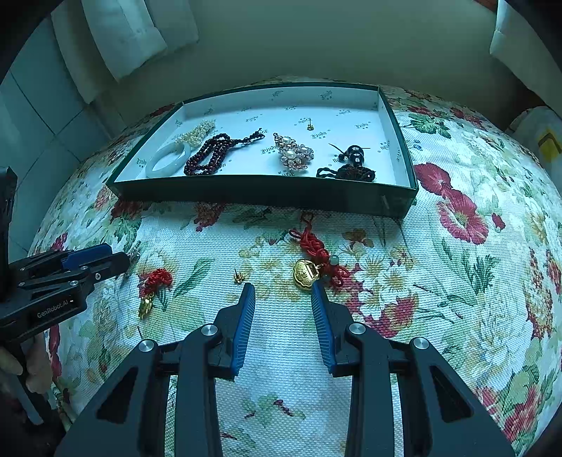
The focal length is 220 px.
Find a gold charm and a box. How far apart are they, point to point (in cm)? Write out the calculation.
Gold charm: at (305, 272), depth ≈ 13.7 cm
Box: at (346, 115), depth ≈ 24.7 cm
Difference in the image plane ≈ 19.7 cm
Depth difference = 24.7 - 13.7 = 11.0 cm
Straight-line distance = √(difference in the image plane² + depth difference²) = √(19.7² + 11.0²) = 22.6 cm
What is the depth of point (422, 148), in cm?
19.8
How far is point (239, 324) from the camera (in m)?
0.079
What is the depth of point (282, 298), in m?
0.137
